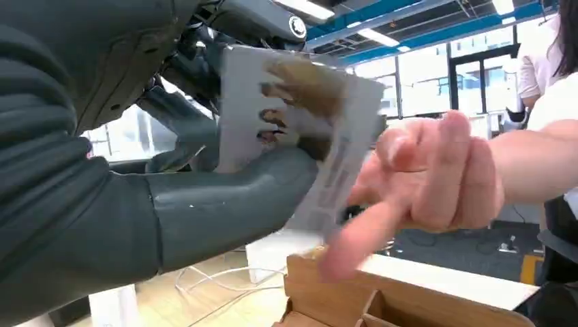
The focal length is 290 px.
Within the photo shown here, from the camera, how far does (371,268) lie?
0.507 m
